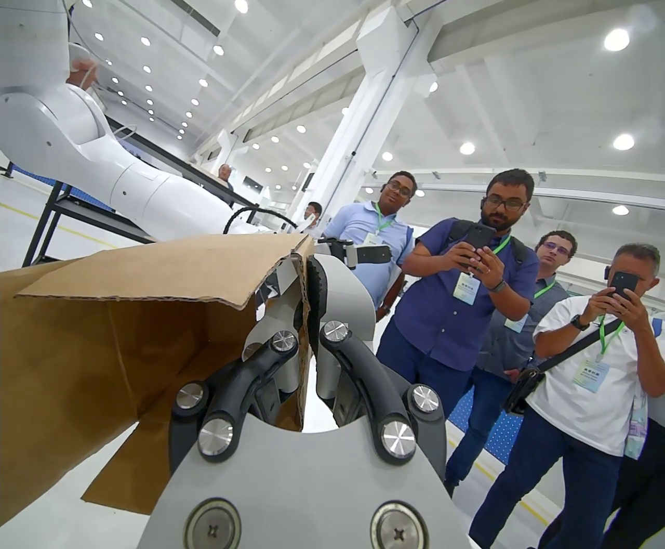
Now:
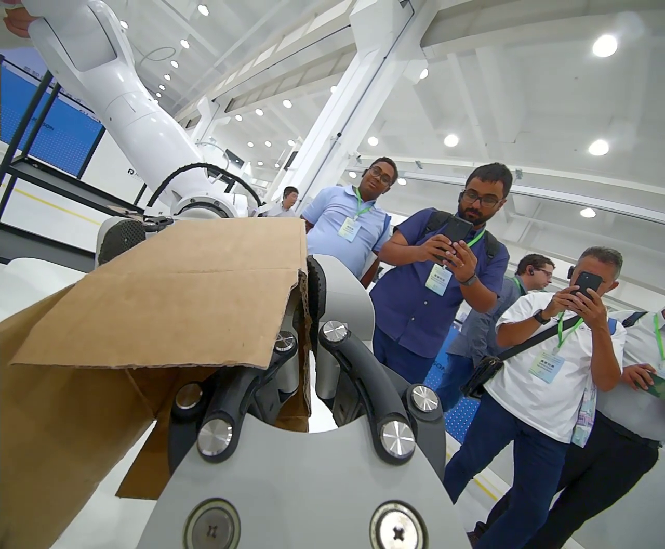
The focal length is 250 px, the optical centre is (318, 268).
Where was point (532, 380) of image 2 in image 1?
[577, 390]
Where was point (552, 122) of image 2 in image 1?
[570, 120]
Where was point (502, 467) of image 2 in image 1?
[552, 488]
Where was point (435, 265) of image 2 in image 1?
[462, 274]
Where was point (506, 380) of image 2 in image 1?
[549, 392]
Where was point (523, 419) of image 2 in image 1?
[570, 433]
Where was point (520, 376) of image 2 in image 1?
[563, 387]
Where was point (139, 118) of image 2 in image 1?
moved
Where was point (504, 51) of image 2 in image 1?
[512, 56]
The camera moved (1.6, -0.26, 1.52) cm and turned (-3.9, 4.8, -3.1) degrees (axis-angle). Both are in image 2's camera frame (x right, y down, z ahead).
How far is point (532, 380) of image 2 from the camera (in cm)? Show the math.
In image 1: (577, 390)
Lens distortion: too large to triangulate
Depth by eye ≈ 101.1 cm
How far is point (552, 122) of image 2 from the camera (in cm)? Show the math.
In image 1: (570, 120)
Lens distortion: too large to triangulate
Depth by eye ≈ 281.0 cm
